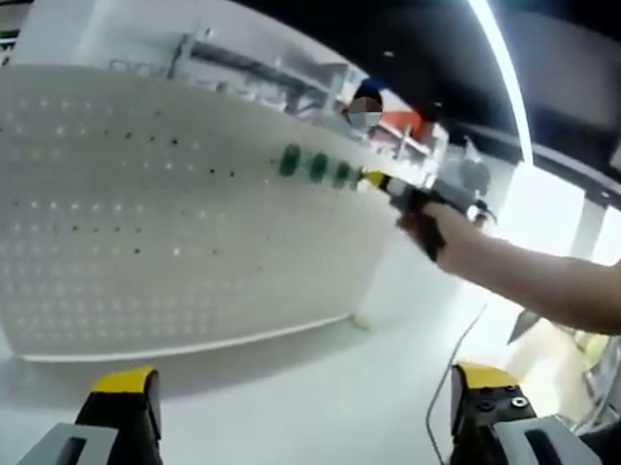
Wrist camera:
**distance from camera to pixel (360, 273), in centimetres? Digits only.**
59.0

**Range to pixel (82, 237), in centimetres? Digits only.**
22.0

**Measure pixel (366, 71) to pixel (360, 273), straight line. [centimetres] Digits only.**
372.8

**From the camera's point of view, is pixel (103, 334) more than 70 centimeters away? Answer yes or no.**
No

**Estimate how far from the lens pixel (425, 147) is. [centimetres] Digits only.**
426.3

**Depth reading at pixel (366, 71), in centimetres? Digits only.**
335.2

